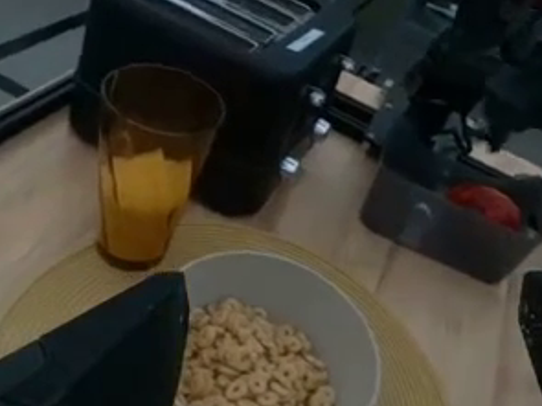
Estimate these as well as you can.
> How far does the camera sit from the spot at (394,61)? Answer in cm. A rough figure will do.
311 cm
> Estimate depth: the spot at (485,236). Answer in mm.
620 mm
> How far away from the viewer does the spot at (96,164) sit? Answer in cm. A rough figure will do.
61 cm
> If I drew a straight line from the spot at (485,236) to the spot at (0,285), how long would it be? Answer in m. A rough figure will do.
0.46 m
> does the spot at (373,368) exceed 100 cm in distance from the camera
no
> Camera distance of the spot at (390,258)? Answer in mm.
640 mm
